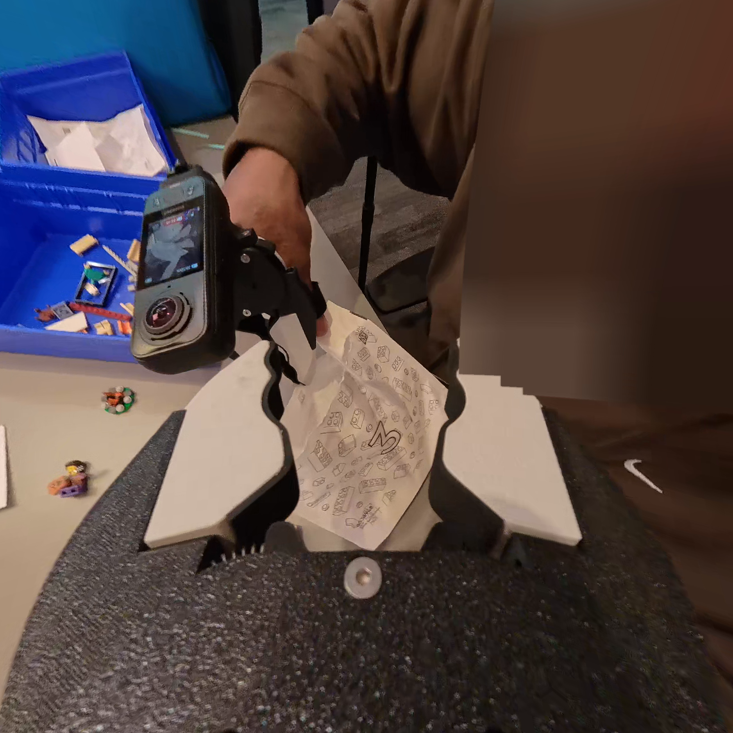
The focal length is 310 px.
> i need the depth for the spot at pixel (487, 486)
The z-distance from the camera to the spot at pixel (487, 486) is 6.8 cm.
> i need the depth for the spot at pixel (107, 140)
The z-distance from the camera to the spot at pixel (107, 140) is 53.1 cm.
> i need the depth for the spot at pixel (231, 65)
The z-distance from the camera to the spot at pixel (231, 65) is 66.9 cm.
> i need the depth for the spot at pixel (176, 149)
The z-distance from the camera to the spot at pixel (176, 149) is 67.2 cm.
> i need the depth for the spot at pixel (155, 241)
The z-distance from the camera to the spot at pixel (155, 241) is 16.3 cm.
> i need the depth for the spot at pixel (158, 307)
The z-distance from the camera to the spot at pixel (158, 307) is 14.5 cm.
